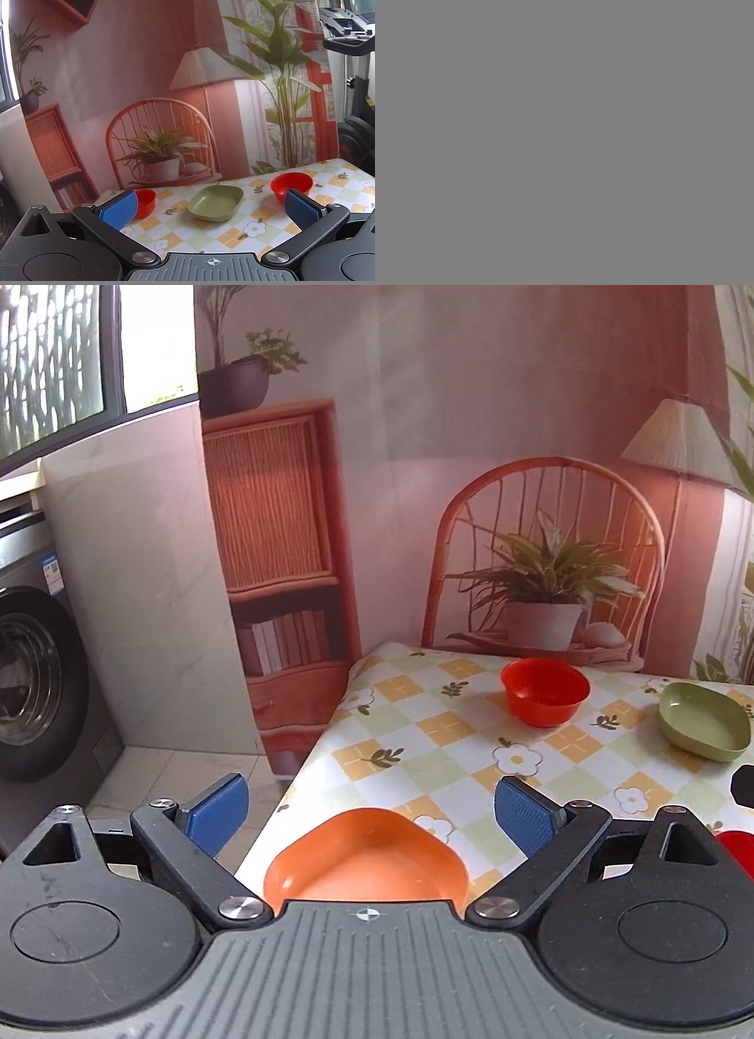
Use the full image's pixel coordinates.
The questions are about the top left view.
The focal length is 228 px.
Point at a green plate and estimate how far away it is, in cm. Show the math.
Position in the image: (215, 202)
Edges: (188, 201), (238, 205)
Span in pixels = sqrt((238 - 188)^2 + (205 - 201)^2) = 50 px
Physical span ≈ 14.7 cm
Distance from the camera = focal length * physical span / span in pixels = 228 * 14.7 / 50 = 67.0 cm
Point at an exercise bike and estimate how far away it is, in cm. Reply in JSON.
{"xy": [367, 114], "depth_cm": 76.5}
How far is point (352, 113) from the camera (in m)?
0.87
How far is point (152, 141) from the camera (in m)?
0.85
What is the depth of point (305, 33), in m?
0.75
